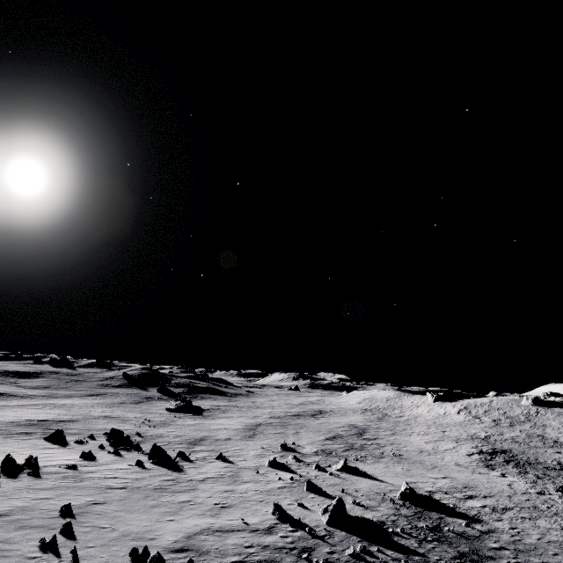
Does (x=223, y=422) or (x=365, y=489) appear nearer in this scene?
(x=365, y=489)

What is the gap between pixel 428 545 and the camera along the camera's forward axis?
14.6 metres

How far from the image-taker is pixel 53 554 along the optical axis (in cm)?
949

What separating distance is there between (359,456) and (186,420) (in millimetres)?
33403

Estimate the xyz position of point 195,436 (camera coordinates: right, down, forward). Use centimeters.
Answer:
(-1155, 2091, 3791)

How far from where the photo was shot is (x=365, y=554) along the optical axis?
516 inches

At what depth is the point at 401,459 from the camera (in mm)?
32562

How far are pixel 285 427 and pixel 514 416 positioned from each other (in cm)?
4785

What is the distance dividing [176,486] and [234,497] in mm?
4104

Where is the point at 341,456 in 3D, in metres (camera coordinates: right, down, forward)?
(6.80, 19.80, 31.77)

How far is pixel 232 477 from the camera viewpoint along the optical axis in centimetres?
2225

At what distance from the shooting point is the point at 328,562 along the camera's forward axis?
39.5 ft

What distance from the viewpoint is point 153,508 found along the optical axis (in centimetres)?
1483

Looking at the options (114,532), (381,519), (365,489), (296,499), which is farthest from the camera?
(365,489)

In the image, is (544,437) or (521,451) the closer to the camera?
(521,451)

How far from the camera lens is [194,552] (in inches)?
440

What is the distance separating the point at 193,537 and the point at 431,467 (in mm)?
28228

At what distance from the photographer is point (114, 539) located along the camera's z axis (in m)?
11.1

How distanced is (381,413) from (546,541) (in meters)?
59.2

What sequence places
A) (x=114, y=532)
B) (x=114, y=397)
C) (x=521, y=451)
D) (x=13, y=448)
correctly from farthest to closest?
(x=114, y=397) > (x=521, y=451) > (x=13, y=448) > (x=114, y=532)

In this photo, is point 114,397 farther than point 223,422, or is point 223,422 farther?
point 114,397

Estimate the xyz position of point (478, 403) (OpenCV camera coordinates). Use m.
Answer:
(48.14, 29.70, 68.62)

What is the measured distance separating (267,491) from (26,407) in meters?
53.4
